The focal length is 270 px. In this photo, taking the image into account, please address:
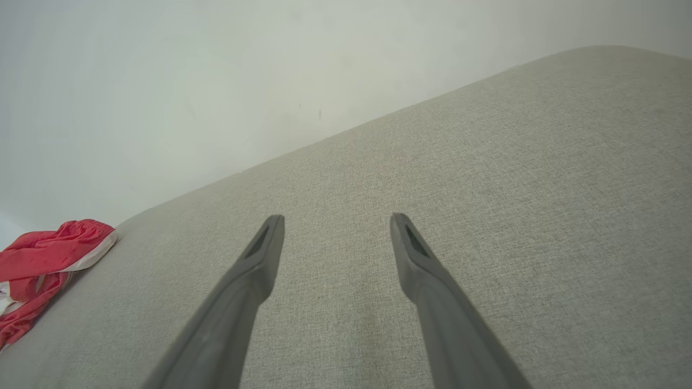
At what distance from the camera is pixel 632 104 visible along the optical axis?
234 millimetres

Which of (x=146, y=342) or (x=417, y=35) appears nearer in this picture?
(x=146, y=342)

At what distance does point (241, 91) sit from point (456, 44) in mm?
463

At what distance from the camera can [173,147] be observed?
26.67 inches

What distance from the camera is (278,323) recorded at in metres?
0.212

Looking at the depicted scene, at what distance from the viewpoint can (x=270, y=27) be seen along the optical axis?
51.1 cm

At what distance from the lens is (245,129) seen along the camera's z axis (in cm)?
64.4

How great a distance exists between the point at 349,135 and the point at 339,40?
241mm

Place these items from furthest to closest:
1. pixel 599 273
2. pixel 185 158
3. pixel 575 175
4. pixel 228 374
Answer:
pixel 185 158 → pixel 575 175 → pixel 599 273 → pixel 228 374

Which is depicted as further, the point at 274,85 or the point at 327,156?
the point at 274,85

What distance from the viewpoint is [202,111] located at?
61.8 centimetres

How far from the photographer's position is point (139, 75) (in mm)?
573

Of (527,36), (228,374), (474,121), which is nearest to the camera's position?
(228,374)

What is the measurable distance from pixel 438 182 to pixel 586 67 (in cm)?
27.0

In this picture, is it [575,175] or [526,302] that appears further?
[575,175]

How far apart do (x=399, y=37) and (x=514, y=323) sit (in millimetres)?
548

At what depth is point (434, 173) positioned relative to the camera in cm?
26.1

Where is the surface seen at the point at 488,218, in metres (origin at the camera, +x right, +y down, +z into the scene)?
(0.109, 0.003, 0.204)

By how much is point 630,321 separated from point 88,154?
1064 mm

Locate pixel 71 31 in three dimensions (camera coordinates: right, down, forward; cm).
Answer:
(-58.8, -38.9, 51.3)

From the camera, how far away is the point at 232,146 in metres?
0.670

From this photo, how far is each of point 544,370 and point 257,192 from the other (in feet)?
1.189

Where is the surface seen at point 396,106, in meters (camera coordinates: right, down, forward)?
(0.108, -0.244, 0.593)
